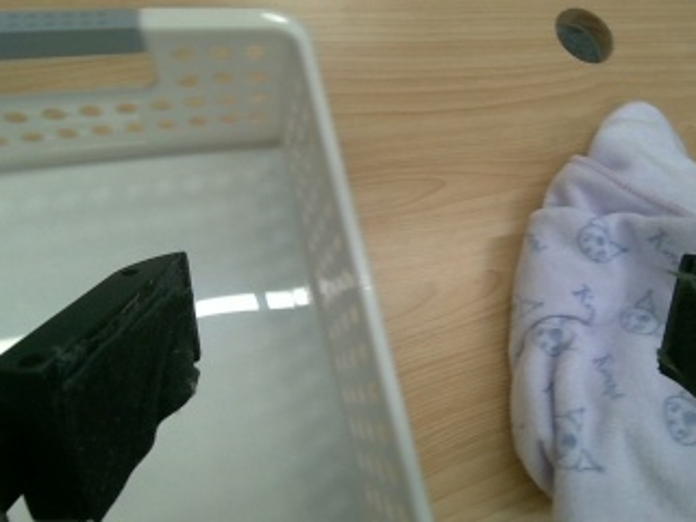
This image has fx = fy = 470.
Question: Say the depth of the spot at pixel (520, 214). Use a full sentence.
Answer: The photo places the spot at pixel (520, 214) at a depth of 28.7 cm.

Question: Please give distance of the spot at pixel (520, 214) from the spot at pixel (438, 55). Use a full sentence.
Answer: The Euclidean distance from the spot at pixel (520, 214) to the spot at pixel (438, 55) measures 12.0 cm.

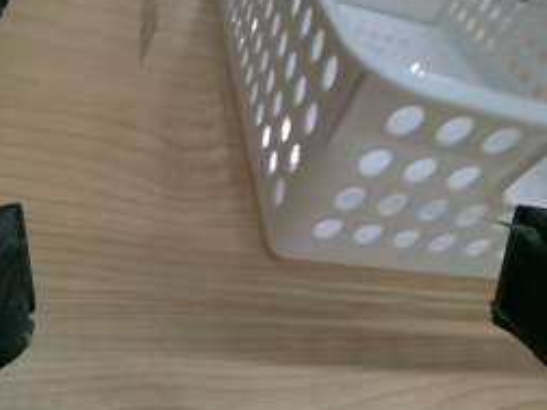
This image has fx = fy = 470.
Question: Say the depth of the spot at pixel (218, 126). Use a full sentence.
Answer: The photo places the spot at pixel (218, 126) at a depth of 21.4 cm.

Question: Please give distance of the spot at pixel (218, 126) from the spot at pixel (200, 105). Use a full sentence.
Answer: The Euclidean distance from the spot at pixel (218, 126) to the spot at pixel (200, 105) measures 1.7 cm.

